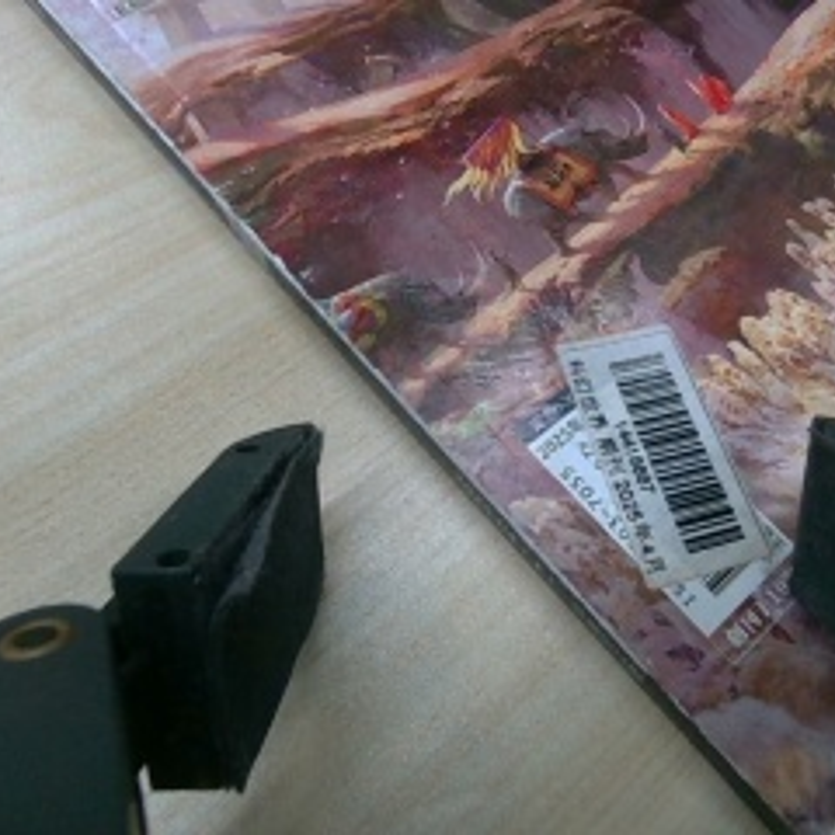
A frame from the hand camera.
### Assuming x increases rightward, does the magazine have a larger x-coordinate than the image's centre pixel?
yes

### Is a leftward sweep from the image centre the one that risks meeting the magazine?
no

